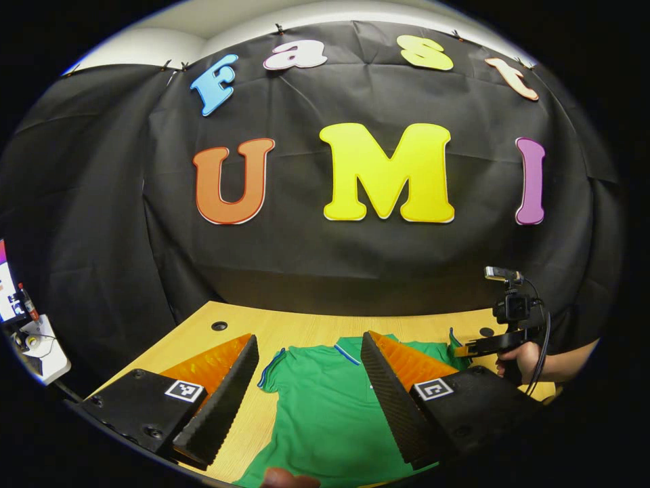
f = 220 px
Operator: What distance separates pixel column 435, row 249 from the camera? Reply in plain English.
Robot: The depth is 53.7 cm.
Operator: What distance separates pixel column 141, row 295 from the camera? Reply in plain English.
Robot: The depth is 61.7 cm.
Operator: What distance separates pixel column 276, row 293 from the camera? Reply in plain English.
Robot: The depth is 64.5 cm.
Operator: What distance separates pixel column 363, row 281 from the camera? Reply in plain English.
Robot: The depth is 59.0 cm.
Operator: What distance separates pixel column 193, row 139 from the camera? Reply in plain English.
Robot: The depth is 59.7 cm.
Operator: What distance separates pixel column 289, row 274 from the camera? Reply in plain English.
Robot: The depth is 61.8 cm.
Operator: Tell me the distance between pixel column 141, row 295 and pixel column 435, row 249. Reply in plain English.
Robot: Somewhere around 105.7 cm.
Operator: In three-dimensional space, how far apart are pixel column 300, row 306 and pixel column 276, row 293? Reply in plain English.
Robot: About 8.8 cm.
